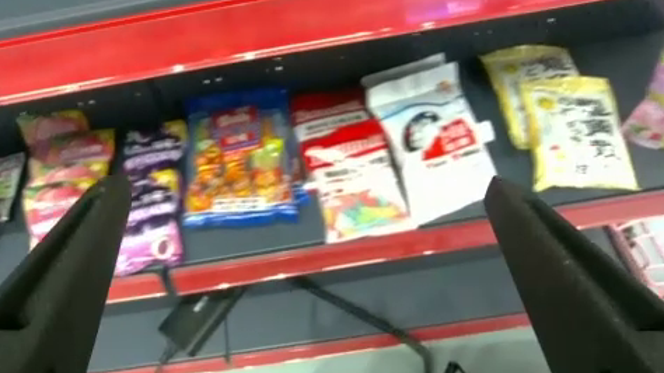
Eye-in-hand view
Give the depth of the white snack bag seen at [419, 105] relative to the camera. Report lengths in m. 0.670 m
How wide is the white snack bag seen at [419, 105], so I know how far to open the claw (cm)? 12.4 cm
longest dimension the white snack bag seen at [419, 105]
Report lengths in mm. 209 mm
